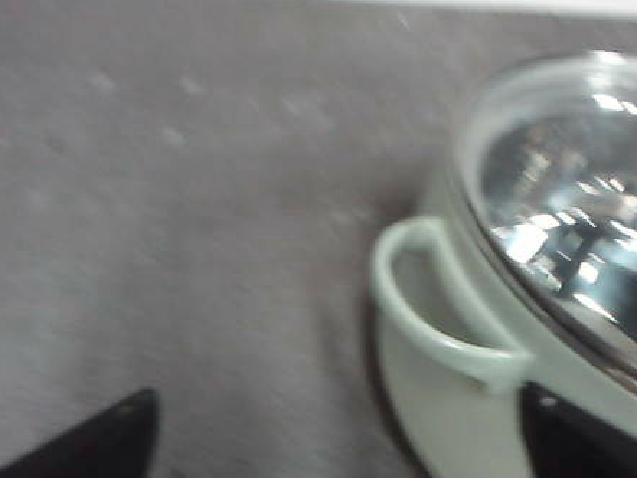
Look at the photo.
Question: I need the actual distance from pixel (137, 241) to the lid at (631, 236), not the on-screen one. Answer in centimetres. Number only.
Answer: 29.2

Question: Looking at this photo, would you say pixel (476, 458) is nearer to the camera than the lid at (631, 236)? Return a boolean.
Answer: true

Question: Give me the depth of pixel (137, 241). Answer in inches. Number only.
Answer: 15.6

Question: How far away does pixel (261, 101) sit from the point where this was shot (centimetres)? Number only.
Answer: 53.7

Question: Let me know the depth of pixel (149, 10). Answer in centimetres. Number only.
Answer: 62.4

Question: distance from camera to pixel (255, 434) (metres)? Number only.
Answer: 0.313

